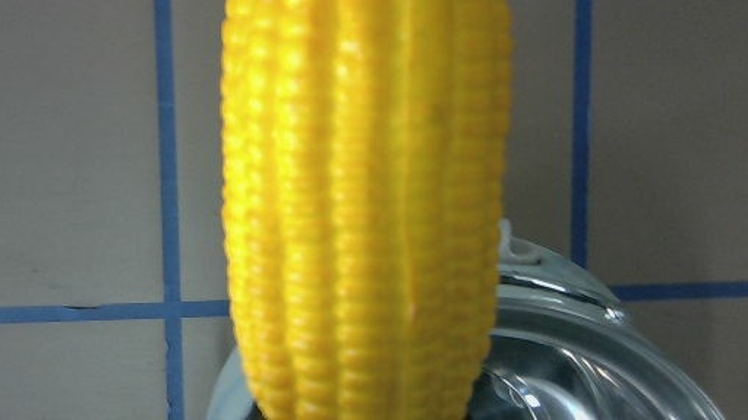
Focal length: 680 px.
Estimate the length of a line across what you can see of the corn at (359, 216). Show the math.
Actual span ≈ 4.9 cm
Opposite edges: (223, 216), (499, 216)
Span in pixels = 499 − 223 = 276 px
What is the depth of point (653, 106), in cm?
39.3
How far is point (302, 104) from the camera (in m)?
0.108
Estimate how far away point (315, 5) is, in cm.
10.5
